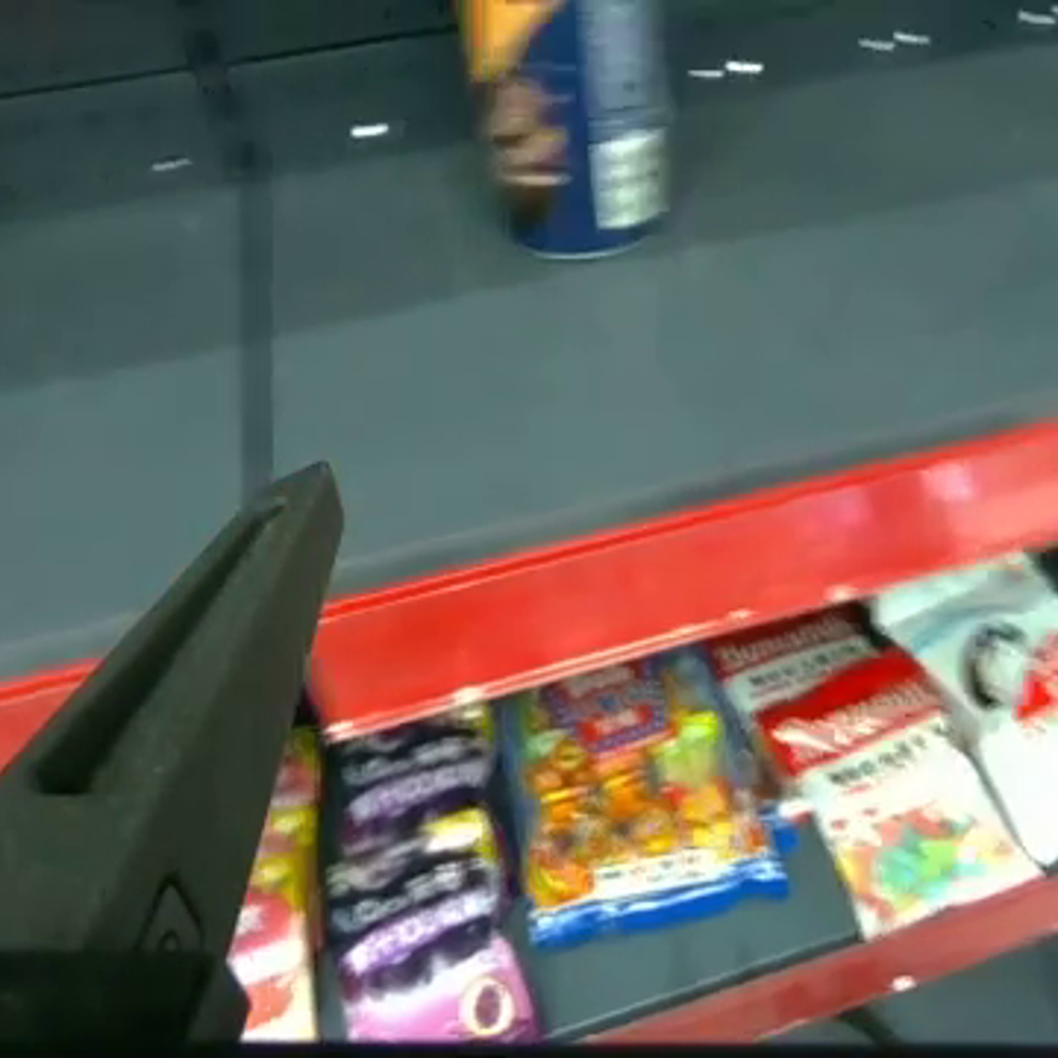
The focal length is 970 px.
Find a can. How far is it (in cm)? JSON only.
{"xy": [565, 57], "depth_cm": 33.5}
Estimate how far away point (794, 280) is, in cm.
36.5
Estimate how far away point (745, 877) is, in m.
0.605
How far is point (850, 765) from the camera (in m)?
0.644
